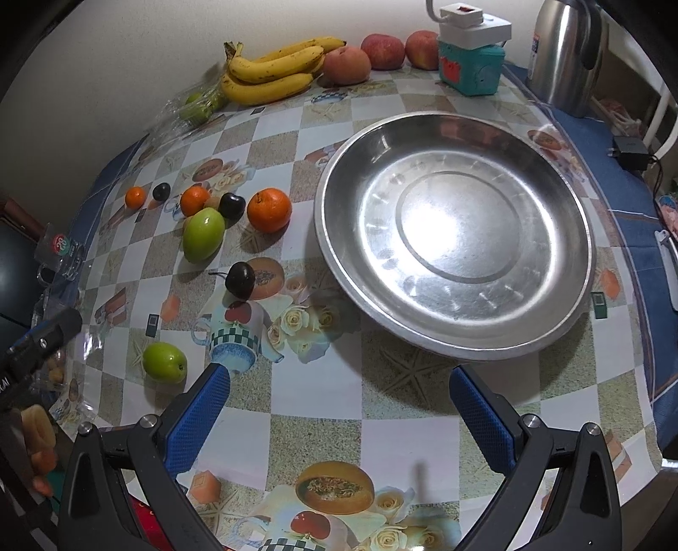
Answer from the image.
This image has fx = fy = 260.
Please report the distance between the lens and point (157, 393). Tell me briefly. Roughly 0.193 meters from the viewpoint.
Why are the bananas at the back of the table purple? The bananas aren't purple; they're yellow.
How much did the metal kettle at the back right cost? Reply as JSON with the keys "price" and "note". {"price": null, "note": "The photo doesn't show what the kettle cost, so I can't tell."}
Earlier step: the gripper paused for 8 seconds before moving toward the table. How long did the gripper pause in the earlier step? 8 seconds
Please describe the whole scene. A table covered with a checkered, printed cloth holds a wide, shiny metal basin with nothing in it. Various fruits are spread around the left side and along the back, near the wall. Two dark gripper fingers with blue pads reach in from the bottom of the view.
From where this photo was taken, how far away is the steel dish seen at (454, 250)? Tell me briefly. Approximately 0.184 meters.
